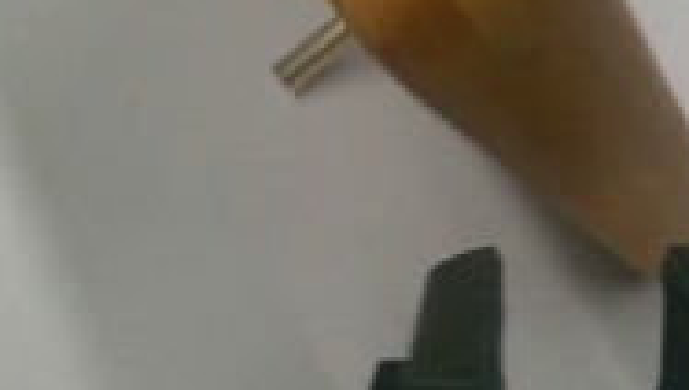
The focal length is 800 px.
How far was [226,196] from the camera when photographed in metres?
0.18

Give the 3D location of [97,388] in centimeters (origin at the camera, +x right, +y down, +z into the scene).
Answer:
(-4.7, 3.8, 16.7)

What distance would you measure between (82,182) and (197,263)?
3.3cm

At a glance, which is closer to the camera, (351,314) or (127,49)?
(351,314)

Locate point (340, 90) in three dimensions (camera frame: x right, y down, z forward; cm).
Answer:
(0.0, -2.4, 19.2)

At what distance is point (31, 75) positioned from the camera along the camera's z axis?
205mm

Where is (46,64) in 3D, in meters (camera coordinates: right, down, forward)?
(-0.067, -0.030, 0.206)

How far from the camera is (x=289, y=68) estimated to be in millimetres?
196

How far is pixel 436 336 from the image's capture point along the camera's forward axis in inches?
3.18

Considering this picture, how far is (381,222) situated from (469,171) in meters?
0.02

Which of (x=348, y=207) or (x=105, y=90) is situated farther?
(x=105, y=90)

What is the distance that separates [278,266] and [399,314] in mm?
28

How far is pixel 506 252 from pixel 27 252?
0.328 feet

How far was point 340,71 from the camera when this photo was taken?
19.5 cm

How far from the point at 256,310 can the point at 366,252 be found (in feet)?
0.08

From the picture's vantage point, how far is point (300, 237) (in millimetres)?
176

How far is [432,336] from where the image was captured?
0.266 ft

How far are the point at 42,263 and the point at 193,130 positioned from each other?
0.137ft

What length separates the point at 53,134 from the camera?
196 millimetres

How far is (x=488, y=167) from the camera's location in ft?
0.58
